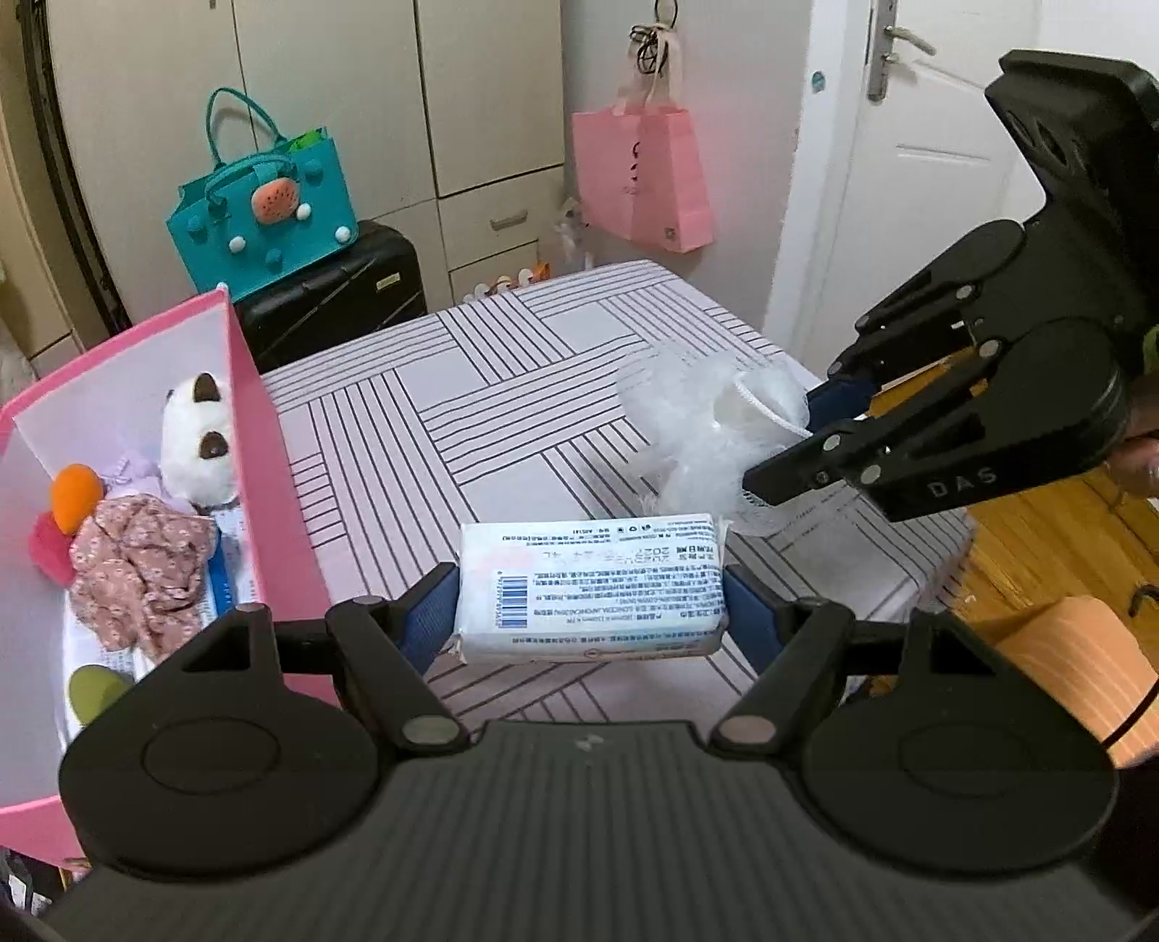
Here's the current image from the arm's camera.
If the white tissue pack were pushed straight toward the white panda plush, which way would it move from the camera's view, left or right?
=> left
If a person looks straight into the lens, is the white tissue pack on their right side relative to the white panda plush?
=> no
If the camera's view of one object were obstructed by the other after lining them up, which would be getting obstructed, the white panda plush or the white tissue pack?
=> the white panda plush
If a depth cutoff kept only the closer of the white panda plush and the white tissue pack, would the white panda plush be cut out?
=> yes
